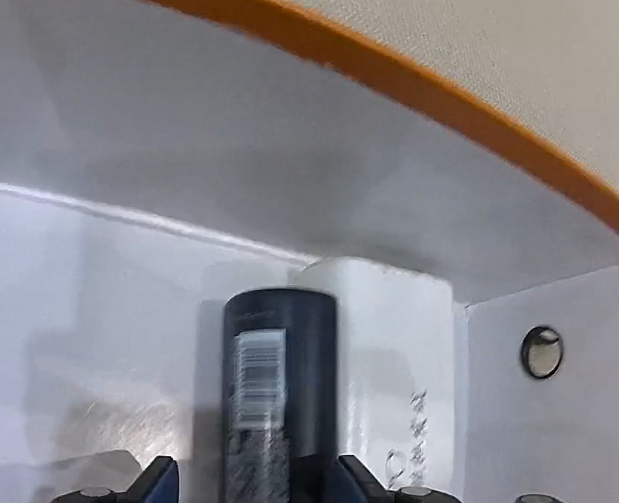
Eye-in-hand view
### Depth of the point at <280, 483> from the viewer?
147 mm

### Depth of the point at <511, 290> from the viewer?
225 mm

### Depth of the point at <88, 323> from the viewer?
176 mm

